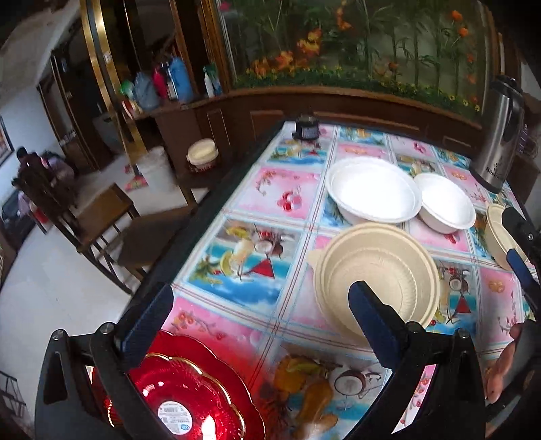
[request] In this photo, does the spot at pixel column 124, row 122 lie less than 310 centimeters from the point the shot was taken from? (yes/no)
[reply] Yes
[request] Measured from the camera, is the spot at pixel column 182, row 327 farther than the spot at pixel column 292, row 386? (yes/no)
[reply] Yes
[request] Which of the spot at pixel column 171, row 189 and the spot at pixel column 268, row 263 is at the front, depth-wise?
[reply] spot at pixel column 268, row 263
[request] Depth reading at the spot at pixel column 434, row 255? Report lengths in cm. Roughly is fine. Leave out the unit.
[reply] 22
[request] What's the depth of the spot at pixel column 377, row 201 in this frame? Report lengths in cm. Roughly is fine. Leave out the unit.
[reply] 29
